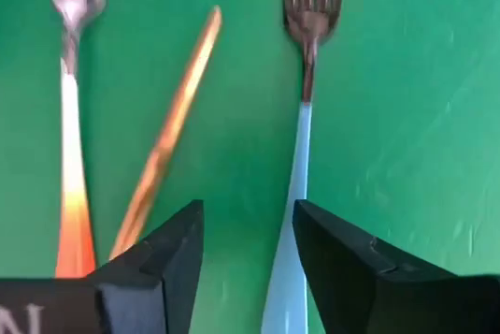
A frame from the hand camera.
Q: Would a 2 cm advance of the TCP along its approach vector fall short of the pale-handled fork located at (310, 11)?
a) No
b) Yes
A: b
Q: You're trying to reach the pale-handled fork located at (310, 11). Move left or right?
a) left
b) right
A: b
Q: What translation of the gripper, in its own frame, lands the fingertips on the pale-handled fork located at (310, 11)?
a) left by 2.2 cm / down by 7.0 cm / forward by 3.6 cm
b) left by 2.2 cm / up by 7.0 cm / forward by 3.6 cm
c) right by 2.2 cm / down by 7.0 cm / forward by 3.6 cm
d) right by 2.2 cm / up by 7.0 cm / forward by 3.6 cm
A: d
